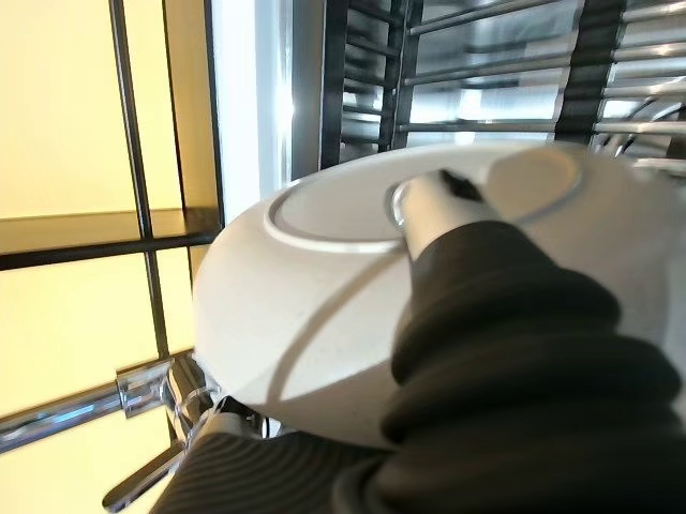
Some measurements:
Question: What distance separates the spot at pixel 182,362 from the spot at pixel 191,381, in mm? A rough figure will do.
Answer: approx 22 millimetres

Question: depth of the spot at pixel 182,362
I need it in mm. A rough figure will do.
Answer: Estimated at 280 millimetres.

Question: How far does the spot at pixel 191,381 lie from the point of view of this shot, in mm? A rough figure will do.
Answer: 267 millimetres.

Question: Range to the spot at pixel 182,300, in mm? A rough figure will do.
Answer: That's 348 millimetres.

